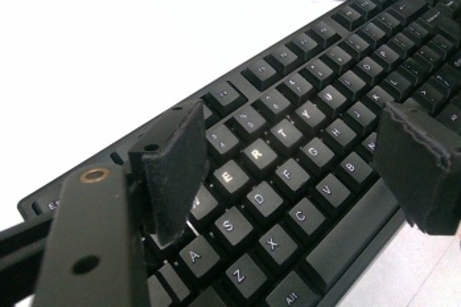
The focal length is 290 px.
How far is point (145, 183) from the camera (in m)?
0.077
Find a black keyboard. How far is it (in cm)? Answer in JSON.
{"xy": [293, 222], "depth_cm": 13.3}
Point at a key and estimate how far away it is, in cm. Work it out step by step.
Location: (326, 262)
Opposite edges: (337, 224), (363, 247)
Span in the image = √((363 - 337)² + (247 - 224)²) = 35 px
Physical span ≈ 1.5 cm
Depth = focal length × physical span / span in the image = 290 × 1.5 / 35 = 12.4 cm
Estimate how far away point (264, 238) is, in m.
0.128
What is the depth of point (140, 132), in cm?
14.6
